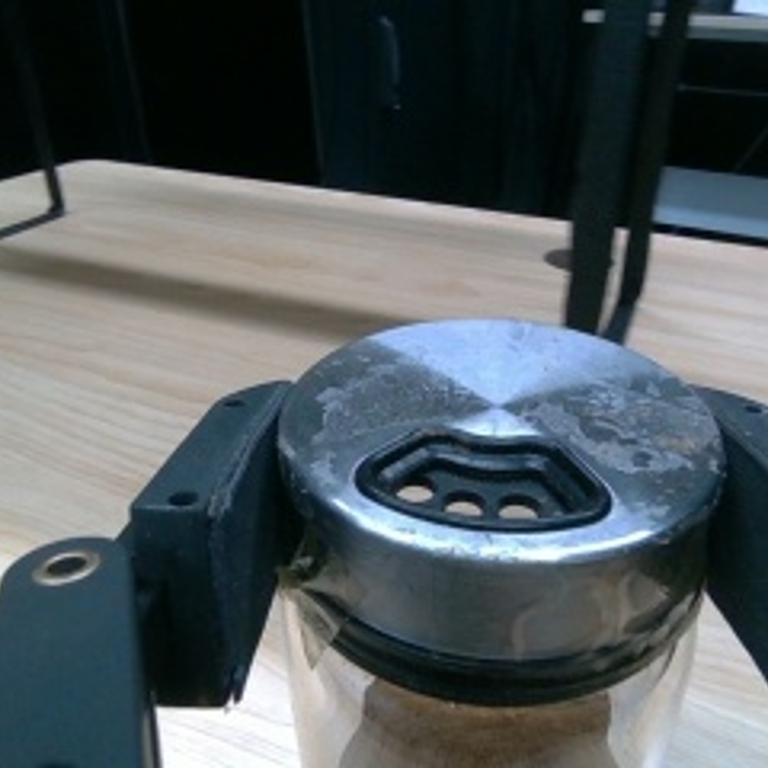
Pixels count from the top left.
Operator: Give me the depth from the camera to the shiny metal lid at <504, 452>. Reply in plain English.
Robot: The shiny metal lid at <504, 452> appears at a camera distance of 0.082m.
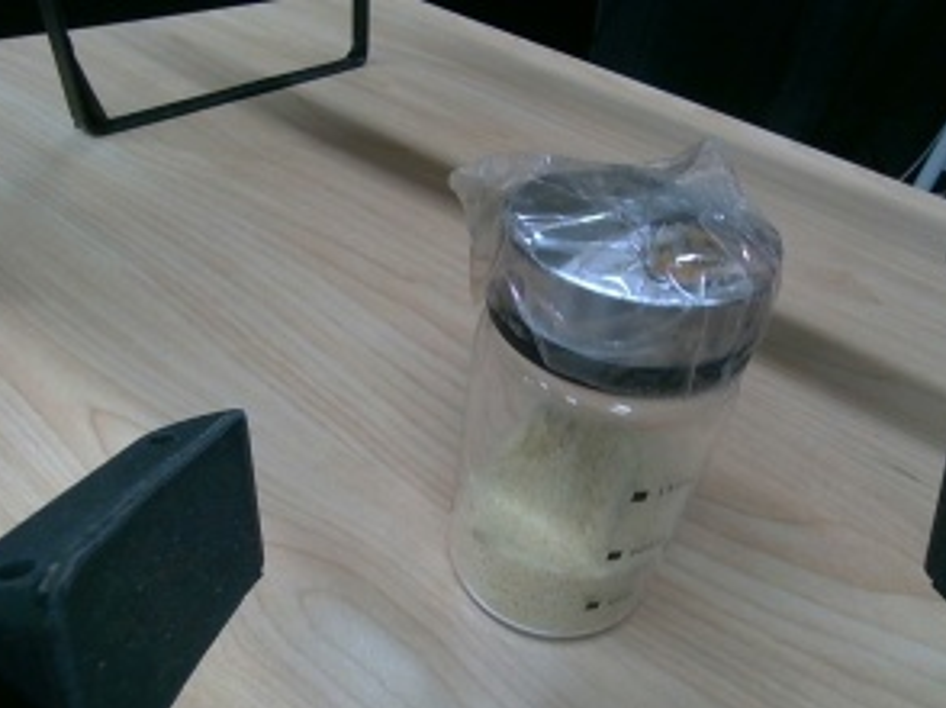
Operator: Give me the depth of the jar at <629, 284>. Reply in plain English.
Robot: The jar at <629, 284> appears at a camera distance of 0.116m.
